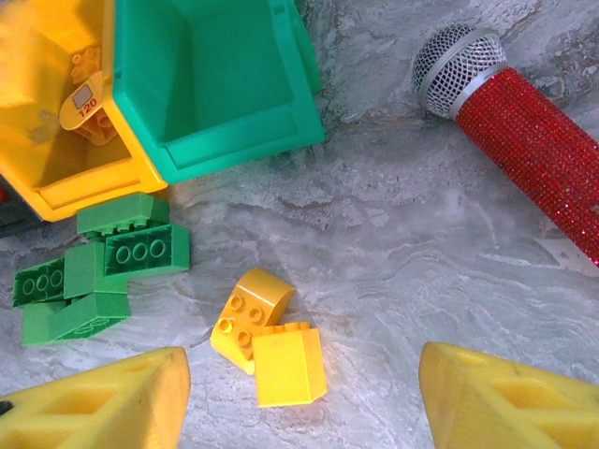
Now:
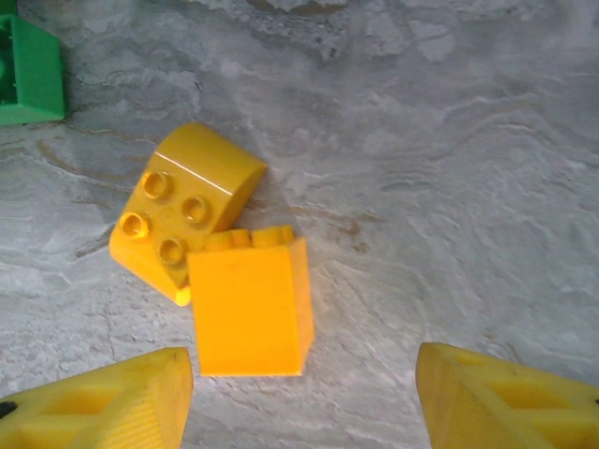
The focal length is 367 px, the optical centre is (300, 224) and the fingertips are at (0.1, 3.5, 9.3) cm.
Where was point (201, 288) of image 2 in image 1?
[259, 355]
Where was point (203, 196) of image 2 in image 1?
[260, 307]
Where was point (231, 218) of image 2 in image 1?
[276, 319]
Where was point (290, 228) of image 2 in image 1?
[308, 323]
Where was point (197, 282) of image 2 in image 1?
[256, 352]
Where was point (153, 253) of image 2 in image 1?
[234, 339]
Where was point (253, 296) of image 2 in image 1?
[285, 358]
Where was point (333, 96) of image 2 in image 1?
[328, 249]
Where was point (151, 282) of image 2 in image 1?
[232, 359]
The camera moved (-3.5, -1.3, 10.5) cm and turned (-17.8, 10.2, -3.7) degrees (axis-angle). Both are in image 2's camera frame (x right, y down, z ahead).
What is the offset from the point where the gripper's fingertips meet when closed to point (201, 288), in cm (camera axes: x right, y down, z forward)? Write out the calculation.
Match in image 1: (259, 355)
Lens distortion: small
Without the rotation = (259, 355) rotated by (17.8, -10.2, 3.7) degrees = (190, 233)
Parallax in y = 233 - 288 = -55 px
Pixels from centre = 233 - 224 = 9 px
Depth = (focal length * move down - pixels from centre * move ahead) / parallax = (367 * (-1.3) - 9 * 10.5) / (-55) = (-477.1 - 94.5) / (-55) = -571.6 / (-55) = 10.4 cm
Right of the camera = (x - centre x) * depth / focal length = (201 - 300) * 10.4 / 367 = -2.8 cm
Down from the camera = (y - centre y) * depth / focal length = (288 - 224) * 10.4 / 367 = 1.8 cm
From the fingertips = (right, down, depth) - fingertips = (-2.8, 1.8, 10.4) - (0.1, 3.5, 9.3) = (-2.9, -1.7, 1.1) cm
Between the fingers? no
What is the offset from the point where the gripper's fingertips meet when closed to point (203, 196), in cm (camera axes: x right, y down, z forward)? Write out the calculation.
Match in image 1: (260, 307)
Lens distortion: small
Without the rotation = (260, 307) rotated by (17.8, -10.2, 3.7) degrees = (191, 187)
Parallax in x = 191 - 203 = -12 px
Pixels from centre = 191 - 300 = -109 px
Depth = (focal length * move right - pixels from centre * move ahead) / parallax = (367 * (-3.5) - (-109) * 10.5) / (-12) = (-1284.5 - (-1144.5)) / (-12) = -140 / (-12) = 11.7 cm
Right of the camera = (x - centre x) * depth / focal length = (203 - 300) * 11.7 / 367 = -3.1 cm
Down from the camera = (y - centre y) * depth / focal length = (196 - 224) * 11.7 / 367 = -0.9 cm
From the fingertips = (right, down, depth) - fingertips = (-3.1, -0.9, 11.7) - (0.1, 3.5, 9.3) = (-3.2, -4.4, 2.4) cm
Between the fingers? no
